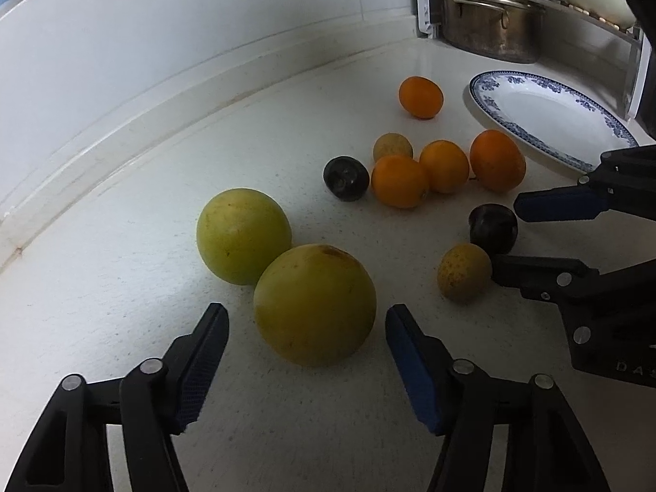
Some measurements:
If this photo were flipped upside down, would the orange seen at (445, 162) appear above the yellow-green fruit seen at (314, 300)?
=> No
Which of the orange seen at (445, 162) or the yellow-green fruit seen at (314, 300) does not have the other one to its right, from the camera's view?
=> The orange
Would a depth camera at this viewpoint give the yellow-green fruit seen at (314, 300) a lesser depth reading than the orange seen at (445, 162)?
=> Yes
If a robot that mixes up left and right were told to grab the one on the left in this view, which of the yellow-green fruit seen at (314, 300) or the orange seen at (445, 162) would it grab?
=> The orange
